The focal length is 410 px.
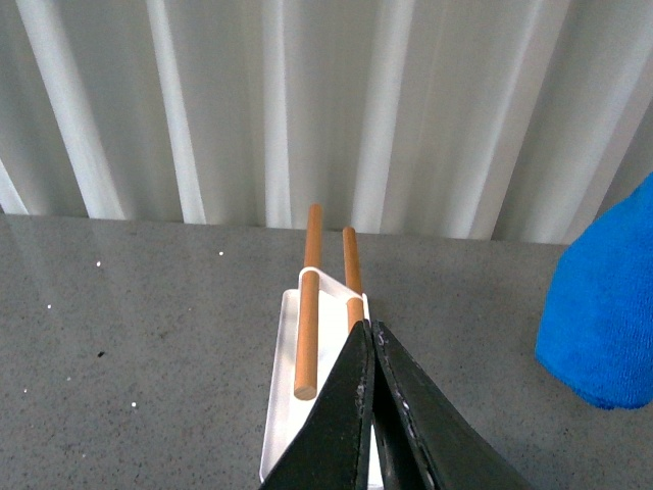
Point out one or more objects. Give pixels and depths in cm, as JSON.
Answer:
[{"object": "ribbed wall", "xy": [306, 102], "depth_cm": 56.5}, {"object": "white tray", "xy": [278, 439], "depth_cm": 35.8}]

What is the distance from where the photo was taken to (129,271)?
0.563m

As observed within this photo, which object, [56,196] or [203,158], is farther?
[56,196]

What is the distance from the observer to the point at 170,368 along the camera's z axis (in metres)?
0.424

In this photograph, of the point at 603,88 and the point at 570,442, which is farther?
the point at 603,88

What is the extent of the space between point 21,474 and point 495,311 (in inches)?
20.31

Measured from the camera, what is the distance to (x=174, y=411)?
0.380 m

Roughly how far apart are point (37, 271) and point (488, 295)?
619 millimetres

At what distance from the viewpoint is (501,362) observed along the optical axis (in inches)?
17.74

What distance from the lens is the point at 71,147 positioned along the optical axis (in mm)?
607

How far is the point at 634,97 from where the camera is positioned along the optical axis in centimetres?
53.5

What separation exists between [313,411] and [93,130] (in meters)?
0.649

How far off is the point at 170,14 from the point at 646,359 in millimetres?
566

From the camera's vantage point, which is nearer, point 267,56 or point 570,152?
point 267,56

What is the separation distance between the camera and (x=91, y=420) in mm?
370

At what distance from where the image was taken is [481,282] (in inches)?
22.79

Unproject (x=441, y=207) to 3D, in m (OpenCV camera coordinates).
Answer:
(0.193, -0.073, 0.684)

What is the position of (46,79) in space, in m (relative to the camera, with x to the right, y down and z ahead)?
(-0.380, -0.234, 0.548)
